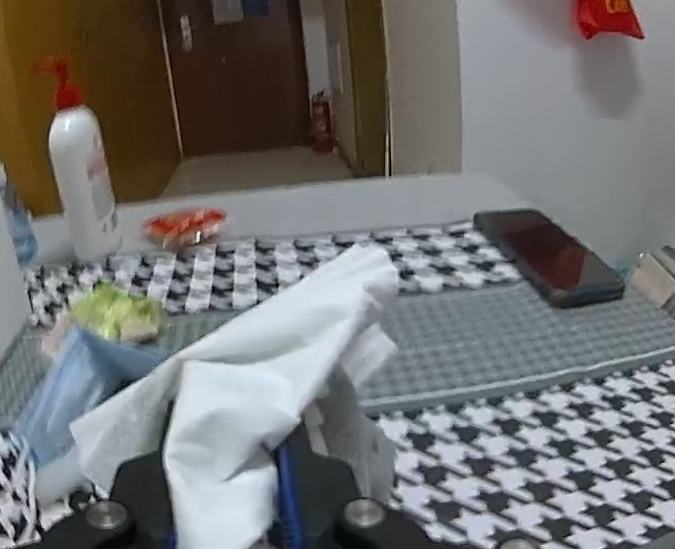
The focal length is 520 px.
**Question:** How far is point (172, 71) from me, looking through this camera?
**Answer:** 3.51 m.

**Question:** Q: distance between point (398, 64) and point (196, 16)?
**Answer:** 2.22 m.

**Question:** Point (156, 189) is how far from the camera?
**Answer:** 2.93 m.

**Question:** How far from the camera would you say point (196, 16) is?
**Answer:** 3.36 m.

